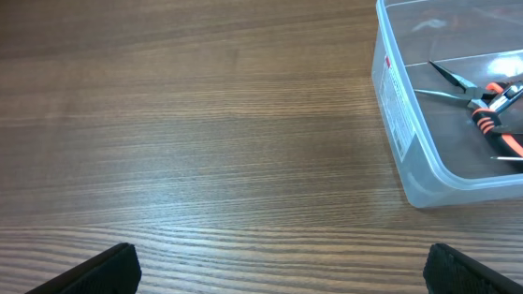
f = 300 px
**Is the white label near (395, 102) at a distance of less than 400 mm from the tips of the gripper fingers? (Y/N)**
Y

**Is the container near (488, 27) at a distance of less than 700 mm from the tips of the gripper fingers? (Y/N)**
Y

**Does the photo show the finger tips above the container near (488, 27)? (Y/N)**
N

